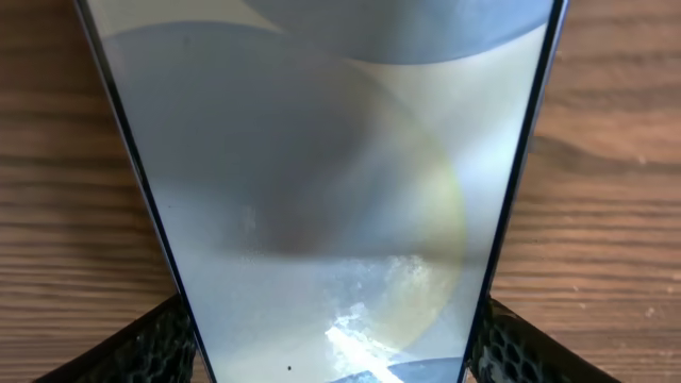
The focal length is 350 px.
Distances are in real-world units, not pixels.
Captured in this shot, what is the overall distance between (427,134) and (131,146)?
59mm

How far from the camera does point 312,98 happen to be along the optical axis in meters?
0.066

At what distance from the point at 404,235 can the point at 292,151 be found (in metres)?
0.032

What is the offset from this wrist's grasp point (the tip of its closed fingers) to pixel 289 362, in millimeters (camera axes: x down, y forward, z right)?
(13, 0, -13)

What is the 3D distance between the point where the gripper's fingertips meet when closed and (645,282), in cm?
9.4

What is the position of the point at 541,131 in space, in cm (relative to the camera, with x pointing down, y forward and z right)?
(-1.4, 7.7, 4.5)

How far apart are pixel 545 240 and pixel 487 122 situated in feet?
0.148

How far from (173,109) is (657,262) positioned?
0.439 ft

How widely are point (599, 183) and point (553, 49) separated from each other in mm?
39

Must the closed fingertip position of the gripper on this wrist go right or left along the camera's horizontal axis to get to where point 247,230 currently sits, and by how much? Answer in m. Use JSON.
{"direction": "left", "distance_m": 0.020}

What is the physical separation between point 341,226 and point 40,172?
67 mm

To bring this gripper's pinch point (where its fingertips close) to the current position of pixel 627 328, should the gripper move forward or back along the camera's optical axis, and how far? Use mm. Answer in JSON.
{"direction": "forward", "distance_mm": 19}

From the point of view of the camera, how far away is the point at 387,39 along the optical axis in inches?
2.41

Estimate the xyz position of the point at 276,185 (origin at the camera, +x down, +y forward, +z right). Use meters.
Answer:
(-0.001, 0.073, -0.014)

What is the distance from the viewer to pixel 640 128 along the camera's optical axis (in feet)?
0.256

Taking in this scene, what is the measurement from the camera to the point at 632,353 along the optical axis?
0.400 ft

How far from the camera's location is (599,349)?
119mm

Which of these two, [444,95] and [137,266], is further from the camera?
[137,266]

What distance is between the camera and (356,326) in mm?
90

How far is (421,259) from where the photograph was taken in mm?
82

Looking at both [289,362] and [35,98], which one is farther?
[289,362]

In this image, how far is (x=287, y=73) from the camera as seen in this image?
0.064m

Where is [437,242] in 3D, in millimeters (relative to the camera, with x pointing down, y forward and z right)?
(12, 80, 22)

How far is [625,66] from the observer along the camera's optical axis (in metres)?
0.071
